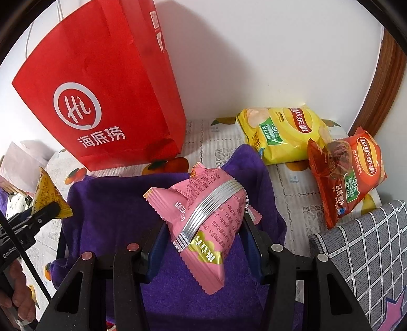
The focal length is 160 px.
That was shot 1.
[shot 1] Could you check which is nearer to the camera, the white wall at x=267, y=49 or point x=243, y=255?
Point x=243, y=255 is closer to the camera.
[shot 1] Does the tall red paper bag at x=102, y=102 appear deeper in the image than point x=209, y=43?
no
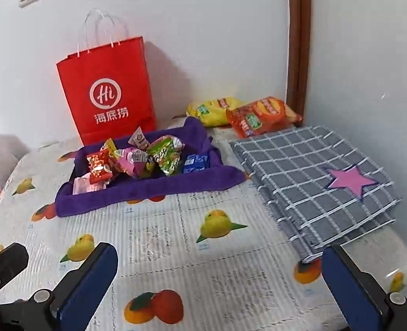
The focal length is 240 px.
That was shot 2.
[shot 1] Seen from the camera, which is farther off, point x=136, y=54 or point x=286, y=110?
That's point x=286, y=110.
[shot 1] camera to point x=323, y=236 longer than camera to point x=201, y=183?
yes
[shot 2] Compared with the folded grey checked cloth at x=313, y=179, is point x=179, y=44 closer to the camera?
no
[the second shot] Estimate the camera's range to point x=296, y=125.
Its depth is about 0.772 m.
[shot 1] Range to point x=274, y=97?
It's 0.281 m away.
